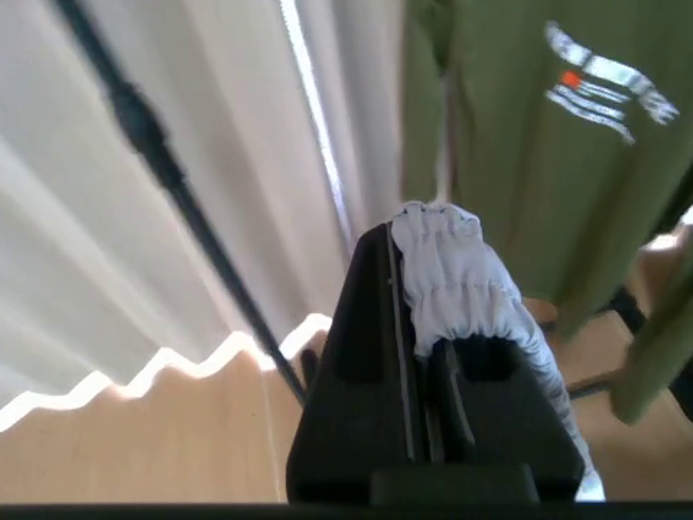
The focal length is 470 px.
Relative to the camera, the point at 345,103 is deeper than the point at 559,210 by 4.4 inches.
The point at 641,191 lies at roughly 16.7 inches from the camera.
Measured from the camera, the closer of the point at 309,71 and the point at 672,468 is the point at 309,71.
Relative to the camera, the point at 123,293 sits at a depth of 36.1 inches.
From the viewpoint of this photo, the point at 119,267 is 31.9 inches away.
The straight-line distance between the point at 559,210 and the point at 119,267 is 27.1 inches.
